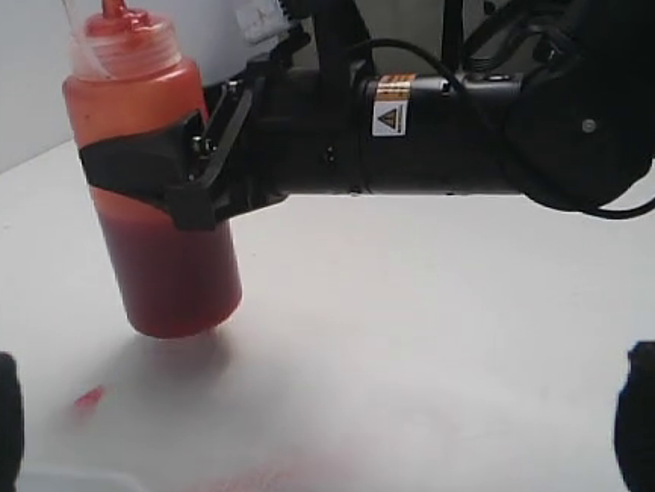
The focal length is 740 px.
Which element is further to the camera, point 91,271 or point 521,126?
point 91,271

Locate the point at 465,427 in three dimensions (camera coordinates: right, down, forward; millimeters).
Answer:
(70, 93, 386)

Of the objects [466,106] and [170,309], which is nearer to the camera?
[466,106]

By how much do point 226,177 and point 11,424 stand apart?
0.228 metres

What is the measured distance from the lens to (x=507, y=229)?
56.2 cm

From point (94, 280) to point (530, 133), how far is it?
332mm

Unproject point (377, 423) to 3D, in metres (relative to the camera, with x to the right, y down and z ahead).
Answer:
(0.026, 0.092, 0.389)

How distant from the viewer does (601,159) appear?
11.31 inches

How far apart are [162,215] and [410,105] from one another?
13.9cm

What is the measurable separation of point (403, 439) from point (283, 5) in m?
0.217

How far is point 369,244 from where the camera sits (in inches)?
21.52

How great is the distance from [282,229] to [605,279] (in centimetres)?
23.2

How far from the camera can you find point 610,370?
0.422 meters

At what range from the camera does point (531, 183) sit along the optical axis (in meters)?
0.303

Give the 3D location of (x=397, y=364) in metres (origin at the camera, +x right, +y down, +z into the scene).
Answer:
(0.040, 0.068, 0.429)

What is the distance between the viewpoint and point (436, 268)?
0.516 metres

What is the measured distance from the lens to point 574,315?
0.467 metres

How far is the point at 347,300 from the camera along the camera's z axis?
48.5cm

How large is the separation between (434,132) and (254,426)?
0.594 ft

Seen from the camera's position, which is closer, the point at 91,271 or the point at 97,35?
the point at 97,35

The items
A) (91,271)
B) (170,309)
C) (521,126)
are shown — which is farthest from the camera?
(91,271)

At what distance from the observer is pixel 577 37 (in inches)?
10.94

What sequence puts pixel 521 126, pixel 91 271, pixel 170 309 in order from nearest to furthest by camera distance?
pixel 521 126 → pixel 170 309 → pixel 91 271
